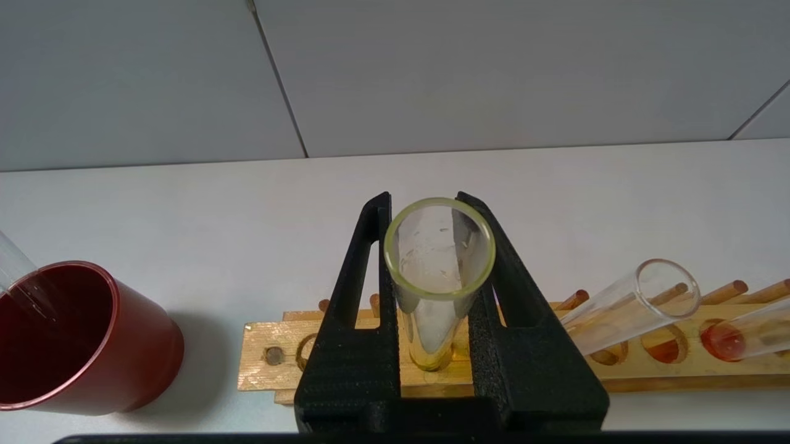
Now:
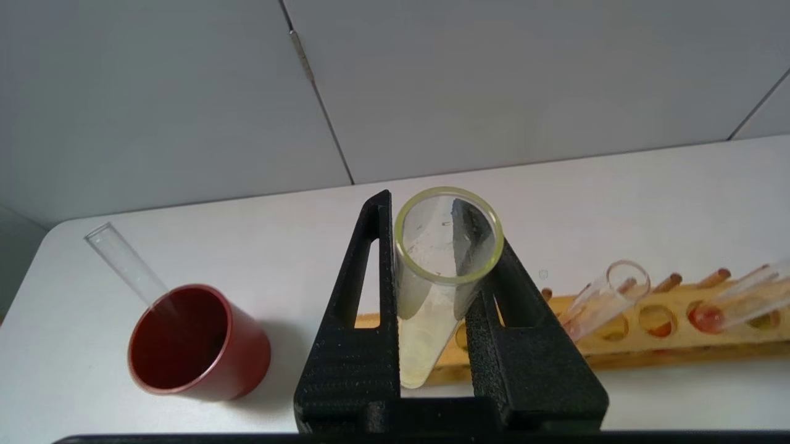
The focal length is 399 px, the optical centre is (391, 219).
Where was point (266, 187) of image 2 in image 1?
[204, 152]
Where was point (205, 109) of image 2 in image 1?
[117, 38]
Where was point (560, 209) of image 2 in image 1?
[544, 203]
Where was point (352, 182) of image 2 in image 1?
[305, 155]
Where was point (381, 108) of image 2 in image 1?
[343, 60]
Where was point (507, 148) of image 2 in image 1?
[490, 127]
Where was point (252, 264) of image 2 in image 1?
[177, 243]
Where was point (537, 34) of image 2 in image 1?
out of view
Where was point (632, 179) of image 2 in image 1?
[626, 175]
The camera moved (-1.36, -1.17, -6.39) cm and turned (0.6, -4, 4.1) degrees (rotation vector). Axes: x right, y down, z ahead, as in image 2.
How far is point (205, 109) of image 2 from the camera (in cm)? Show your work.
Same point in image 1: (117, 38)
Lens distortion: small
Without the rotation = (117, 38) rotated by (-0.6, 4, -4.1) degrees = (146, 69)
Disparity in x = 146 - 205 = -59 px
Pixels from centre = 146 - 391 = -245 px
Depth = (focal length * move right - pixels from centre * move ahead) / disparity = (399 * (-1.36) - (-245) * (-6.39)) / (-59) = (-542.64 - 1565.55) / (-59) = -2108.19 / (-59) = 35.7 cm
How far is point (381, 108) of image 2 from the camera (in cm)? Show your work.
Same point in image 1: (343, 60)
Lens distortion: small
Without the rotation = (343, 60) rotated by (-0.6, 4, -4.1) degrees = (360, 69)
Disparity in y = 69 - 108 = -39 px
Pixels from centre = 69 - 219 = -150 px
Depth = (focal length * move down - pixels from centre * move ahead) / disparity = (399 * (-1.17) - (-150) * (-6.39)) / (-39) = (-466.83 - 958.5) / (-39) = -1425.33 / (-39) = 36.5 cm
